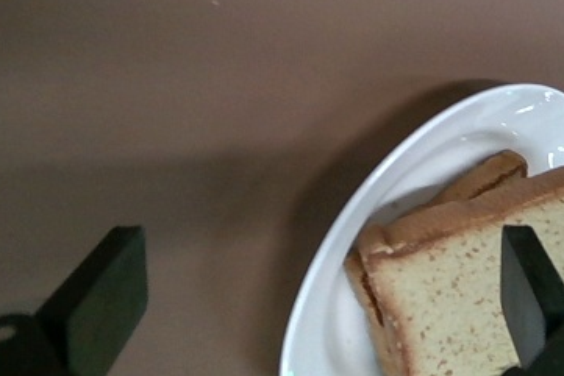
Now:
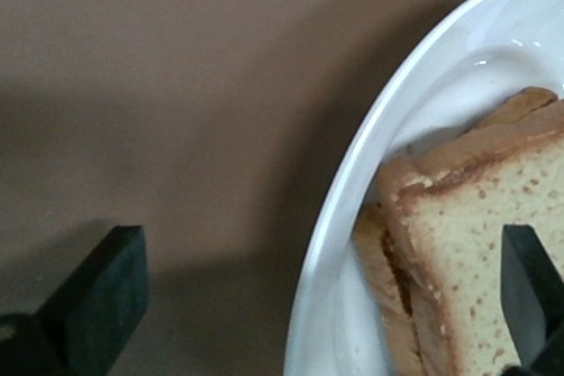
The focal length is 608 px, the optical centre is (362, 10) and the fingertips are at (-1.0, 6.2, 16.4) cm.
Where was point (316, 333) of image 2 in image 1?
[311, 338]
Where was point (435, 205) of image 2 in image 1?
[395, 265]
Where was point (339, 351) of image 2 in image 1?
[331, 343]
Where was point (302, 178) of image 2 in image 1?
[315, 213]
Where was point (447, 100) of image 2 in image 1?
[431, 167]
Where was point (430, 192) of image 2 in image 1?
[391, 257]
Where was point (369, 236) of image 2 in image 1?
[354, 272]
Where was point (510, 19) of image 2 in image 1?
[488, 112]
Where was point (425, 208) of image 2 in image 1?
[387, 267]
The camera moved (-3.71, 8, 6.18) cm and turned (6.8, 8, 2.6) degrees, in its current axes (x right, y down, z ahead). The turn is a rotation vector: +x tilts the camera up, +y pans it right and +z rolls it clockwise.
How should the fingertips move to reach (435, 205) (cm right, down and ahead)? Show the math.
In image 1: (395, 265)
Lens distortion: small
With the camera's turn undone = (395, 265) rotated by (-6.8, -8, -2.6) degrees = (323, 355)
Disparity in y = 355 − 205 = 150 px
Pixels from centre = 355 − 10 = 345 px
Depth = (focal length × move down − pixels from centre × move ahead) / disparity = (608 × 8 − 345 × 6.18) / 150 = (4864 − 2132.1) / 150 = 2731.9 / 150 = 18.2 cm
Right of the camera = (x − centre x) × depth / focal length = (435 − 362) × 18.2 / 608 = 2.2 cm
Down from the camera = (y − centre y) × depth / focal length = (205 − 10) × 18.2 / 608 = 5.8 cm
From the fingertips = (right, down, depth) − fingertips = (2.2, 5.8, 18.2) − (-1.0, 6.2, 16.4) = (3.2, -0.4, 1.8) cm
Is that point where the fingertips would close? no
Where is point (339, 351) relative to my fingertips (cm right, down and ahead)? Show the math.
In image 1: (331, 343)
Lens distortion: small
With the camera's turn undone = (331, 343) rotated by (-6.8, -8, -2.6) degrees = (257, 454)
Disparity in y = 454 − 351 = 103 px
Pixels from centre = 454 − 10 = 444 px
Depth = (focal length × move down − pixels from centre × move ahead) / disparity = (608 × 8 − 444 × 6.18) / 103 = (4864 − 2743.92) / 103 = 2120.08 / 103 = 20.6 cm
Right of the camera = (x − centre x) × depth / focal length = (339 − 362) × 20.6 / 608 = -0.8 cm
Down from the camera = (y − centre y) × depth / focal length = (351 − 10) × 20.6 / 608 = 11.6 cm
From the fingertips = (right, down, depth) − fingertips = (-0.8, 11.6, 20.6) − (-1.0, 6.2, 16.4) = (0.2, 5.4, 4.2) cm
Is that point where the fingertips would close? no
